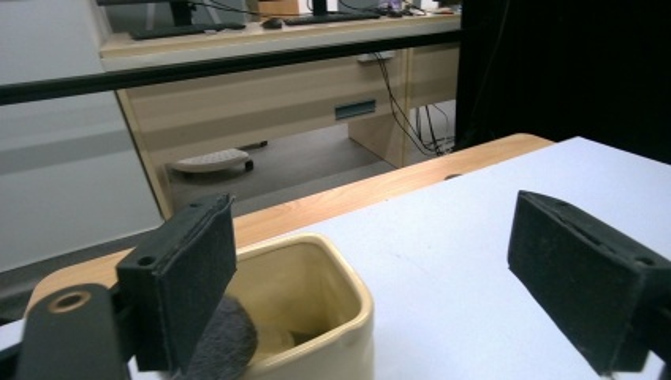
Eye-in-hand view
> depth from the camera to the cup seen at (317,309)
24.3 cm
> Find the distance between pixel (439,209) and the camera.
42.4 cm
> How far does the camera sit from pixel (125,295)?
6.3 cm
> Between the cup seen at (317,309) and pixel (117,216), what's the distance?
130.8 cm
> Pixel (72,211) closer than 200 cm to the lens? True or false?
True
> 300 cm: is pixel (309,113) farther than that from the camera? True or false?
False
